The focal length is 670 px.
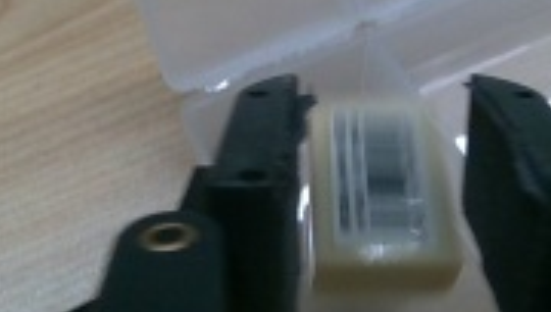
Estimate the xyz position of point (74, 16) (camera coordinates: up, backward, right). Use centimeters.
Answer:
(3.5, -16.5, -4.9)

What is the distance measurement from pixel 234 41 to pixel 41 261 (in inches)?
2.25

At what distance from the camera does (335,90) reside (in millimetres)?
141

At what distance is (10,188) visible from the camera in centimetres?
14.3

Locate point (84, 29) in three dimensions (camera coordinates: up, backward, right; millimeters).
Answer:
(31, -163, -46)

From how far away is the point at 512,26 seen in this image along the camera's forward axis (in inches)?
6.32

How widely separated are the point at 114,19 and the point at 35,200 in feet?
0.16

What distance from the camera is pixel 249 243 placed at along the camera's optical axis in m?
0.08

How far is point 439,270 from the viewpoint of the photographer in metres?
0.09

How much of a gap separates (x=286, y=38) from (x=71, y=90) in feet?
0.17

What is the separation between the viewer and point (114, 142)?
147 mm

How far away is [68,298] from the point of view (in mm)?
131

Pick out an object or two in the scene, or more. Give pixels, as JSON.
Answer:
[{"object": "small cream-coloured block", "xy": [381, 194]}]

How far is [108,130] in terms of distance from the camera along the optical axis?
0.15 metres
